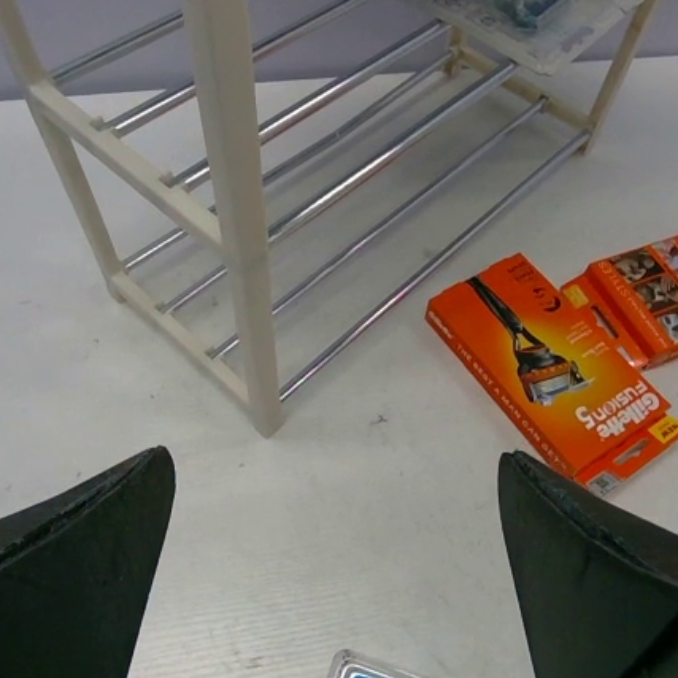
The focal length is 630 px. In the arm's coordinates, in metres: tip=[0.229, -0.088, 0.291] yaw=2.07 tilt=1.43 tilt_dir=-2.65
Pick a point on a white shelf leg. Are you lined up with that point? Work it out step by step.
White shelf leg: pixel (219, 27)
Where the gripper would land if it went straight down: (320, 644)
Gap right in the image ≈ -0.041 m
Gap up in the image ≈ 0.132 m
Image right, in the arm's axes = (cos(yaw), sin(yaw)) = (cos(2.07), sin(2.07)) = (-0.479, 0.878)
Image up, in the arm's axes = (-sin(yaw), cos(yaw)) = (-0.878, -0.479)
Move = gap right × image right + gap up × image up = -0.041 × (-0.479, 0.878) + 0.132 × (-0.878, -0.479) = (-0.096, -0.099) m
Target = tip + move = (0.229, -0.088) + (-0.096, -0.099) = (0.133, -0.187) m
Length of the move = √((-0.096)² + (-0.099)²) = 0.138 m
Lined up (within 0.02 m)? 0.138 ≥ 0.02, so no
